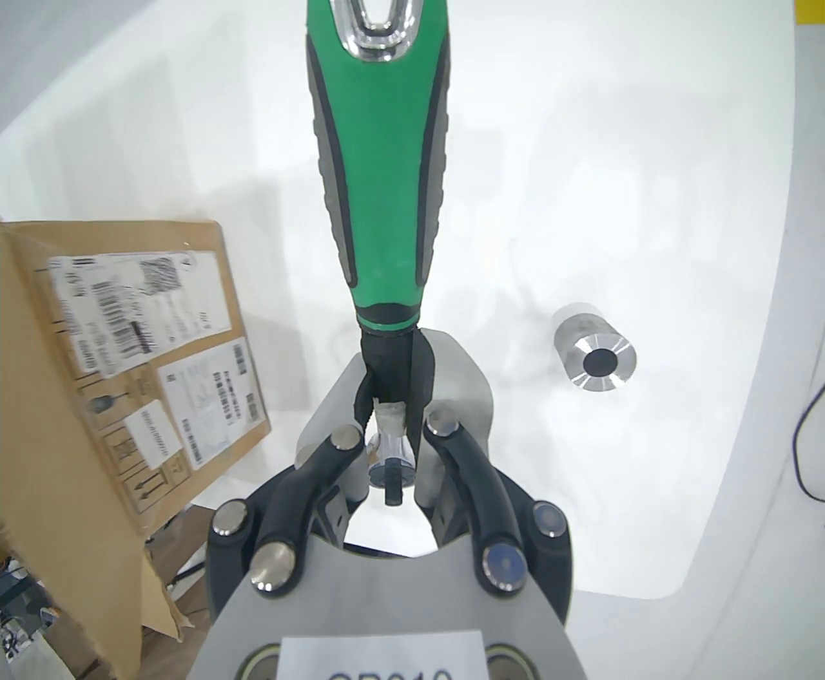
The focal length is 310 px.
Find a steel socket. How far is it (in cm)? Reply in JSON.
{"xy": [595, 357], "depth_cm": 18.4}
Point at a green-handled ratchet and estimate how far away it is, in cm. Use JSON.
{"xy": [381, 193], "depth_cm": 6.9}
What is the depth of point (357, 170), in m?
0.07
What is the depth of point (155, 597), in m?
0.24
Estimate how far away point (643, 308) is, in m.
0.21
